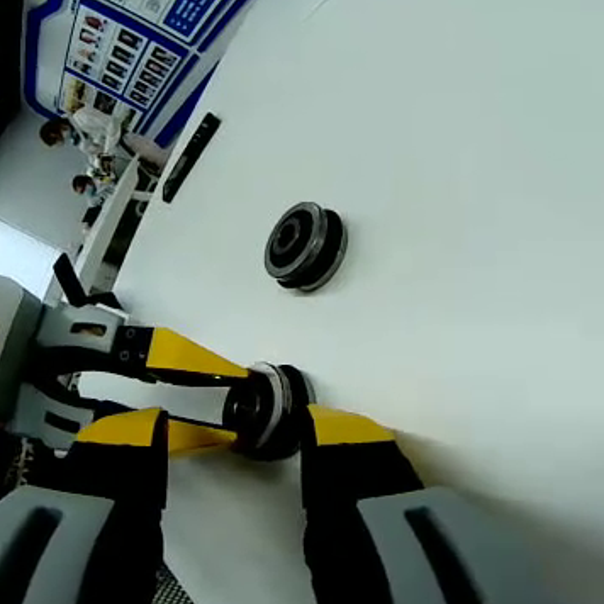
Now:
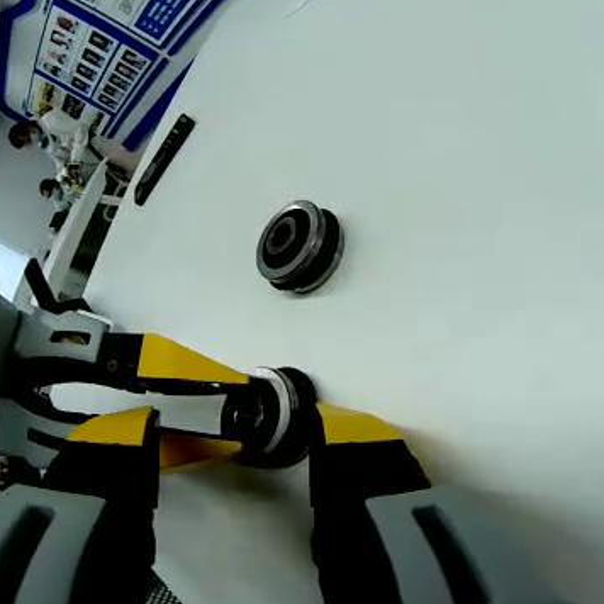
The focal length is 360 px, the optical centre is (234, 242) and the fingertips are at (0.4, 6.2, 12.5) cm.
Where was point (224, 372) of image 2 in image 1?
[227, 366]
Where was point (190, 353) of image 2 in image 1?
[197, 347]
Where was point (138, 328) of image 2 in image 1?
[150, 322]
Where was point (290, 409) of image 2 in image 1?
[283, 405]
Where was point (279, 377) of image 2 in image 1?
[276, 373]
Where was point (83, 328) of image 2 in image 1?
[100, 320]
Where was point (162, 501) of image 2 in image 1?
[170, 494]
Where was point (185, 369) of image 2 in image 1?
[191, 361]
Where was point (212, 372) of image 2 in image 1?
[216, 365]
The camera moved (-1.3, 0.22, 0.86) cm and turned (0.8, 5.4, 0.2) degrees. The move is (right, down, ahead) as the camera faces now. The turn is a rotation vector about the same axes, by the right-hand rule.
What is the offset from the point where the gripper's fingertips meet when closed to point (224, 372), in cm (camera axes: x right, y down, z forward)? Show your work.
Same point in image 1: (227, 366)
Lens distortion: small
Corrected for the turn = (227, 366) rotated by (-0.8, -5.4, -0.2) degrees = (193, 373)
Shift in x = 193 - 224 = -31 px
Pixels from centre = 193 - 234 = -41 px
Depth = (focal length * move right - pixels from centre * move ahead) / shift = (360 * (-1.3) - (-41) * 0.86) / (-31) = (-468 - (-35.26)) / (-31) = -432.74 / (-31) = 14.0 cm
Right of the camera: about -0.4 cm
Down from the camera: about 5.3 cm
From the fingertips = (right, down, depth) - fingertips = (-0.4, 5.3, 14.0) - (0.4, 6.2, 12.5) = (-0.8, -0.9, 1.5) cm
Between the fingers? maybe
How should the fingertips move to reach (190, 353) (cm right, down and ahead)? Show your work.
Same point in image 1: (197, 347)
Lens distortion: small
Corrected for the turn = (197, 347) rotated by (-0.8, -5.4, -0.2) degrees = (162, 354)
Shift in x = 162 - 190 = -28 px
Pixels from centre = 162 - 234 = -72 px
Depth = (focal length * move right - pixels from centre * move ahead) / shift = (360 * (-1.3) - (-72) * 0.86) / (-28) = (-468 - (-61.92)) / (-28) = -406.08 / (-28) = 14.5 cm
Right of the camera: about -1.8 cm
Down from the camera: about 4.7 cm
From the fingertips = (right, down, depth) - fingertips = (-1.8, 4.7, 14.5) - (0.4, 6.2, 12.5) = (-2.2, -1.5, 2.0) cm
Between the fingers? no
